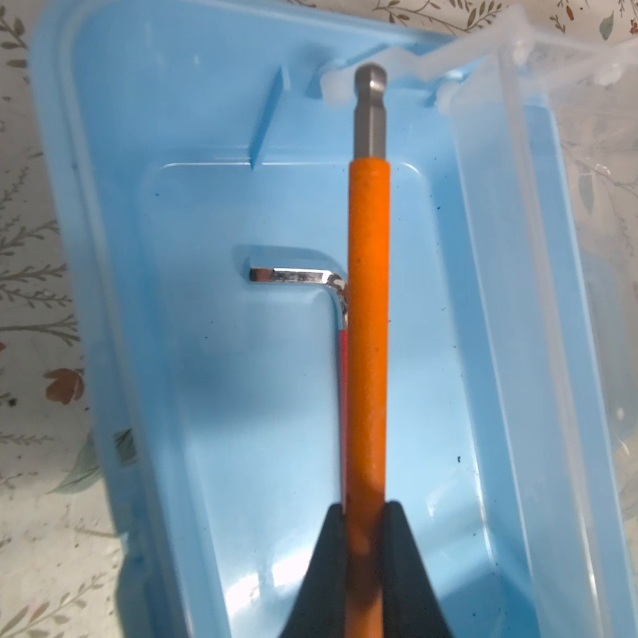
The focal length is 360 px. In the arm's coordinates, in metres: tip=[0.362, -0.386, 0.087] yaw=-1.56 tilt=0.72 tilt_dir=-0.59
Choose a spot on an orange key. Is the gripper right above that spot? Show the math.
Orange key: pixel (368, 331)
Where the gripper would land: (289, 462)
Error right in the picture: about -0.003 m
Error up in the picture: about 0.047 m
Picture right, in the arm's axes = (cos(yaw), sin(yaw)) = (cos(-1.56), sin(-1.56)) = (0.011, -1.000)
Picture up, in the arm's axes = (-sin(yaw), cos(yaw)) = (1.000, 0.011)
Move = error right * picture right + error up * picture up = -0.003 * (0.011, -1.000) + 0.047 * (1.000, 0.011) = (0.047, 0.004) m
Target = tip + move = (0.362, -0.386) + (0.047, 0.004) = (0.409, -0.382) m
Distance to move = sqrt(0.047^2 + 0.004^2) = 0.047 m
Lined up (within 0.02 m)? 0.047 >= 0.02, so no
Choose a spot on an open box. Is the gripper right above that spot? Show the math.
Open box: pixel (100, 249)
Where the gripper would land: (289, 462)
Error right in the picture: about -0.058 m
Error up in the picture: about 0.062 m
Picture right, in the arm's axes = (cos(yaw), sin(yaw)) = (cos(-1.56), sin(-1.56)) = (0.011, -1.000)
Picture up, in the arm's axes = (-sin(yaw), cos(yaw)) = (1.000, 0.011)
Move = error right * picture right + error up * picture up = -0.058 * (0.011, -1.000) + 0.062 * (1.000, 0.011) = (0.061, 0.059) m
Target = tip + move = (0.362, -0.386) + (0.061, 0.059) = (0.423, -0.327) m
Distance to move = sqrt(0.061^2 + 0.059^2) = 0.085 m
Lined up (within 0.02 m)? 0.085 >= 0.02, so no
